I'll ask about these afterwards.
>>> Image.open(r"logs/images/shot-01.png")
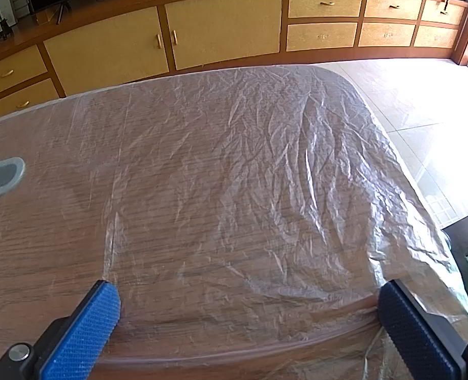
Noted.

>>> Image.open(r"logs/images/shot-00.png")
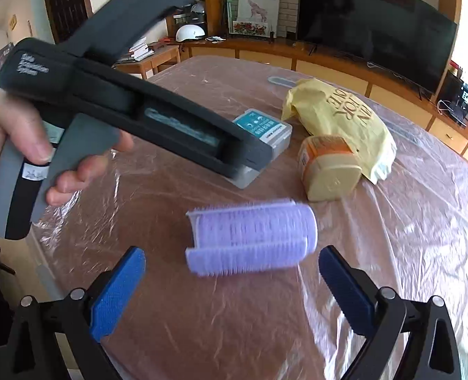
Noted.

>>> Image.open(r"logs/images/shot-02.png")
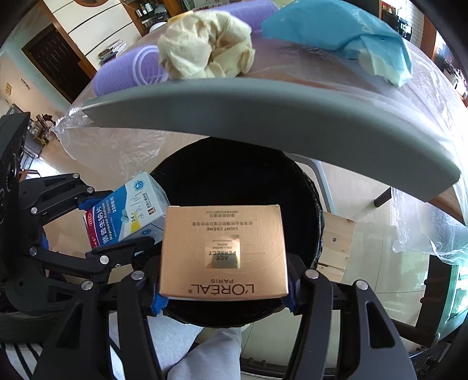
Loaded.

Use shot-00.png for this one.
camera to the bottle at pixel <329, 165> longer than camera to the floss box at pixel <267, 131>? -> no
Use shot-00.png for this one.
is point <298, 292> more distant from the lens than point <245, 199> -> no
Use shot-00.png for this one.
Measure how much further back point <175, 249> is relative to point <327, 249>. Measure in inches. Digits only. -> 2.0
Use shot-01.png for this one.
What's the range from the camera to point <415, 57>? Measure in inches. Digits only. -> 68.1
